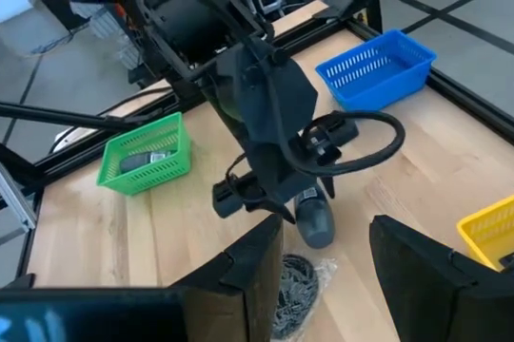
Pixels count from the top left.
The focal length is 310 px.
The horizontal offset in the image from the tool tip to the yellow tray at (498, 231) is 19.8 cm to the right.
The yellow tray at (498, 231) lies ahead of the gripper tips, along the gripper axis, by 18.2 cm.
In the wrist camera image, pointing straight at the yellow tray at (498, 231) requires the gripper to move down.
